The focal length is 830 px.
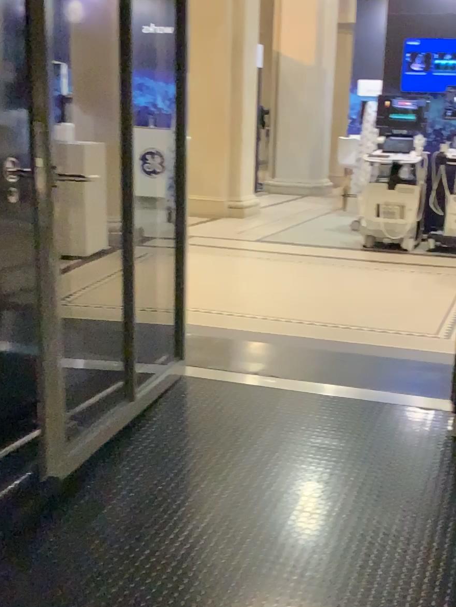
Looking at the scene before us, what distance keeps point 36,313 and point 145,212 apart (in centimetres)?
117

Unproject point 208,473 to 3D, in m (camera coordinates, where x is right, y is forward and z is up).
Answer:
(-0.08, 3.12, -0.64)

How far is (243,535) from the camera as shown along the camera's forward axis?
106 inches

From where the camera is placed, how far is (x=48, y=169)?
8.68 feet

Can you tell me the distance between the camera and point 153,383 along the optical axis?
378 cm

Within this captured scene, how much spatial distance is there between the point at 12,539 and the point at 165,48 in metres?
2.25

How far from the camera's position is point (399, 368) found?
4308 millimetres

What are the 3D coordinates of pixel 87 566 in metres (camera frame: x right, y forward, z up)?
(-0.43, 2.52, -0.80)

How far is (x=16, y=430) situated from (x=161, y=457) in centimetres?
58

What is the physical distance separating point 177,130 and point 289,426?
4.81 feet

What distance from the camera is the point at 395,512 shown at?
2830mm

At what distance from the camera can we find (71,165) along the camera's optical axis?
2.85 m

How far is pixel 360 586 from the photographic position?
7.92 feet

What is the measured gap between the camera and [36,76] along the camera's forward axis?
2.58 m

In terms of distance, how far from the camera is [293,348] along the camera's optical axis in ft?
15.3

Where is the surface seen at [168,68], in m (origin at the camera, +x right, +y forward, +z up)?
(-0.26, 3.81, 1.06)
